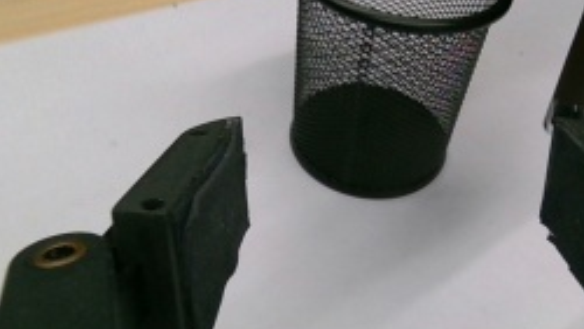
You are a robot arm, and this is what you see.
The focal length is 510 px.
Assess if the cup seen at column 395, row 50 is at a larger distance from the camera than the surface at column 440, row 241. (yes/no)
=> No.
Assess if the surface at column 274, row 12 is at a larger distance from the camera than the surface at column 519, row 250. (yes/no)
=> Yes.
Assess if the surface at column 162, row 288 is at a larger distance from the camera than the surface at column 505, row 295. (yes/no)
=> No.
